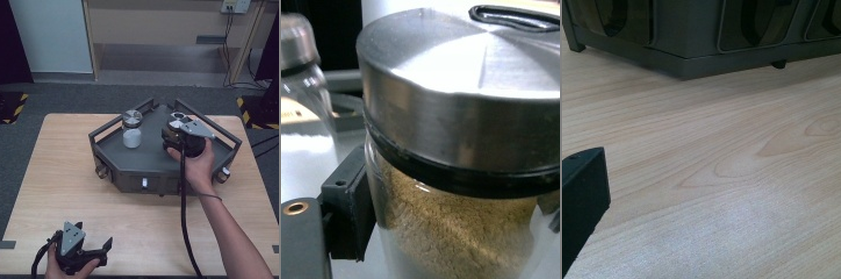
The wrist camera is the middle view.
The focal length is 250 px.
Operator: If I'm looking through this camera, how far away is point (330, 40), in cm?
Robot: 138.5
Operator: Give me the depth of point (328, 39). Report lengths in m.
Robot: 1.380
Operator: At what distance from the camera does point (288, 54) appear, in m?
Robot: 0.140
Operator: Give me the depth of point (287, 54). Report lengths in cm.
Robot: 14.0
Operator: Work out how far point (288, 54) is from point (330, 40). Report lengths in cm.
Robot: 139.7
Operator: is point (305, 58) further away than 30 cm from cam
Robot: no
